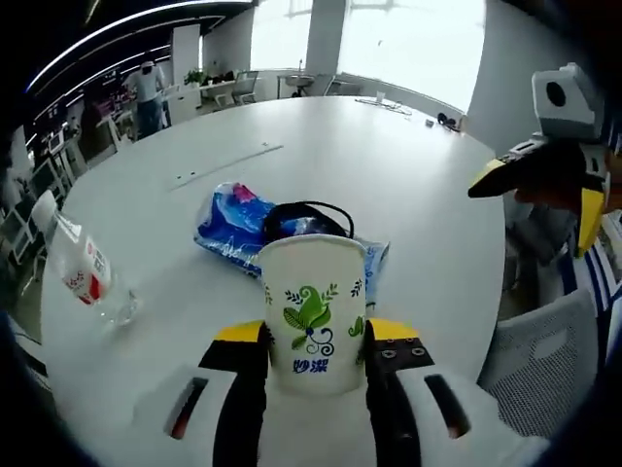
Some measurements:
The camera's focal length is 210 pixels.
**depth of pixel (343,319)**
0.088 m

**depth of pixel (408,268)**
0.250 m

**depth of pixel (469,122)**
1.420 m

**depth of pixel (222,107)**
2.371 m

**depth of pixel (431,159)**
0.551 m

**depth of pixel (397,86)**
1.809 m

